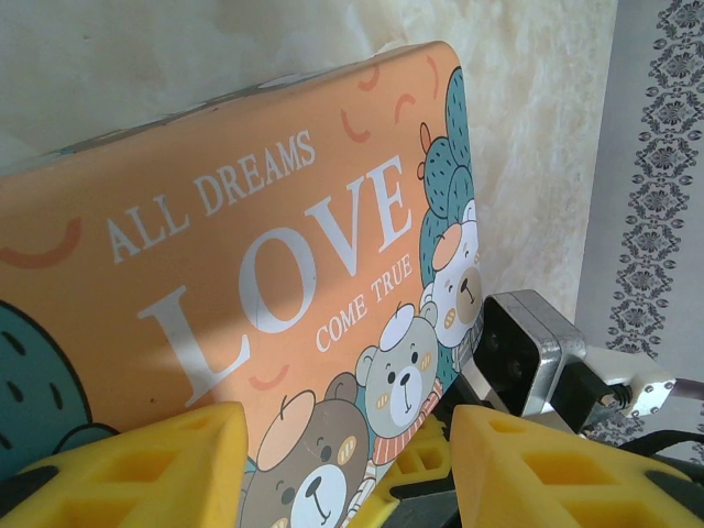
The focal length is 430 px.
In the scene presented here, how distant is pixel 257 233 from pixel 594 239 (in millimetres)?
709

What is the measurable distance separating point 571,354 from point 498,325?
1.21 inches

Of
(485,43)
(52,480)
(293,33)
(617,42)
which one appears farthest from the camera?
(617,42)

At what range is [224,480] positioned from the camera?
79 millimetres

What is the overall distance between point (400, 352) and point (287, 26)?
138 millimetres

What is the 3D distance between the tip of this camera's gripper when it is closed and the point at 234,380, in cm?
2.7

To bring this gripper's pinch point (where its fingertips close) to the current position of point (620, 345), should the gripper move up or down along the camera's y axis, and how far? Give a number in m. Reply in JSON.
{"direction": "down", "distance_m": 0.090}

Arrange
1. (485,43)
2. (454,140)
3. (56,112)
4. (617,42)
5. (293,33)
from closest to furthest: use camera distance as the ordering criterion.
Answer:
(56,112)
(454,140)
(293,33)
(485,43)
(617,42)

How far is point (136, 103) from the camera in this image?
139 millimetres

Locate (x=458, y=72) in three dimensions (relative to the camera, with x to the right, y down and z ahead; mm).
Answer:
(38, -66, 146)

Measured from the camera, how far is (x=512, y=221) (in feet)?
1.305

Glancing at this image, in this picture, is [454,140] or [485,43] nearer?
[454,140]

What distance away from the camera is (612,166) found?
0.638 m

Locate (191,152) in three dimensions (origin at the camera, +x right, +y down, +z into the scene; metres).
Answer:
(-0.028, -0.022, 0.080)

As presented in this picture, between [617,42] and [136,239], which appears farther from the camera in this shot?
[617,42]

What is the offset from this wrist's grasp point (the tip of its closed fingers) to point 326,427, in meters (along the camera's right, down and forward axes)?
(-0.006, 0.011, 0.029)

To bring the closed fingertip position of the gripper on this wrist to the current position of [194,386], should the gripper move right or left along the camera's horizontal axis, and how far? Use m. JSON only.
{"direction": "left", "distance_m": 0.031}

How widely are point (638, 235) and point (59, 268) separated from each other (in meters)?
0.745

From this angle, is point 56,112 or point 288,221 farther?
point 56,112

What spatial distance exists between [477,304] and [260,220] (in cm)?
12.3

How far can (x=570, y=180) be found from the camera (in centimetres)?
51.7

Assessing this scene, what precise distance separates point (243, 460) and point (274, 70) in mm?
148

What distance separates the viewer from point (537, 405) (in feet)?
0.583

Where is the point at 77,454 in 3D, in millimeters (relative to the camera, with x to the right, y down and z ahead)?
(-42, 30, 68)

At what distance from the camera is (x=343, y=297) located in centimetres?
11.9

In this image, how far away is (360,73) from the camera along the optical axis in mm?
112

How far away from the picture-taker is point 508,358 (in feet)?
0.602
